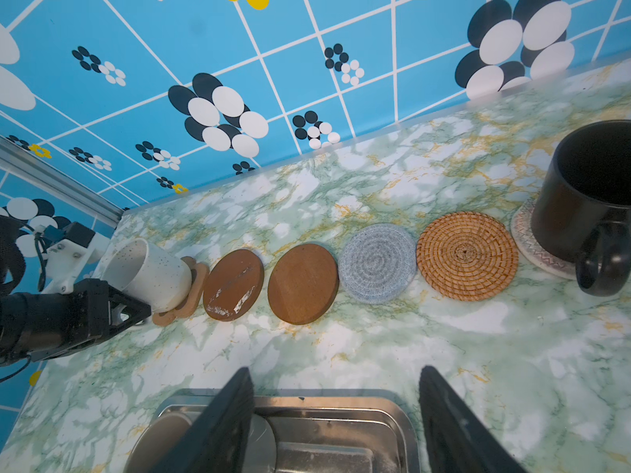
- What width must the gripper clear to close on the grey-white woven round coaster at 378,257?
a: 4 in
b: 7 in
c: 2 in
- a
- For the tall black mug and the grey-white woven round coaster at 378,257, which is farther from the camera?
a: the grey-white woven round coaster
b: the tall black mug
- a
